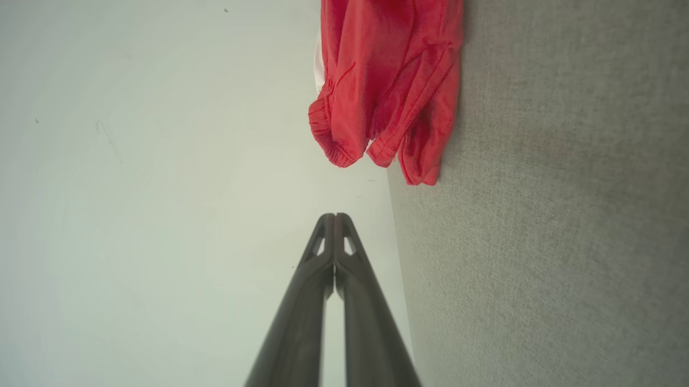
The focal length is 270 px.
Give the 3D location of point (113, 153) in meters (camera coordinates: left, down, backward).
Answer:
(0.450, -0.077, -0.502)

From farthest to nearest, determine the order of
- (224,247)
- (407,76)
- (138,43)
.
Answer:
(224,247) → (138,43) → (407,76)

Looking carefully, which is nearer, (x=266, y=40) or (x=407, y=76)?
(x=407, y=76)

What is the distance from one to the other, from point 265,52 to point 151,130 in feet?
0.87

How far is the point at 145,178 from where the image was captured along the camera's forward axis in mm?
531

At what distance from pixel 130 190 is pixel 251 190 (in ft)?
0.81

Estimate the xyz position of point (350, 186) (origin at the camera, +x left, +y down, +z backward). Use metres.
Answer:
(-0.014, -0.015, -0.589)

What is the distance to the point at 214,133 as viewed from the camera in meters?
0.51

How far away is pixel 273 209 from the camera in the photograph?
23.21 inches

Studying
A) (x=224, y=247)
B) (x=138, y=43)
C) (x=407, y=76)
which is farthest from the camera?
(x=224, y=247)

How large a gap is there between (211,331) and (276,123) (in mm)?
607

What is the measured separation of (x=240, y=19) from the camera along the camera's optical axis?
435 mm

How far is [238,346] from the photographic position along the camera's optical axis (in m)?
0.76

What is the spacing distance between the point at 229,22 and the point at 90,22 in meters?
0.23

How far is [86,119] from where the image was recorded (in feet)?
1.53

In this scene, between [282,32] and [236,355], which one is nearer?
[282,32]

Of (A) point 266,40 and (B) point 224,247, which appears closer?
(A) point 266,40

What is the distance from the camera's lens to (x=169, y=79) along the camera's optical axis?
46.1cm

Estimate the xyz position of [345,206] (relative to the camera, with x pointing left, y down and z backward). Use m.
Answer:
(-0.004, 0.030, -0.607)

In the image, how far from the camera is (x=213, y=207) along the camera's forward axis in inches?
22.50

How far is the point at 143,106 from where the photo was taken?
0.47 m

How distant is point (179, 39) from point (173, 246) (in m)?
0.43

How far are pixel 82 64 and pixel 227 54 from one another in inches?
9.88
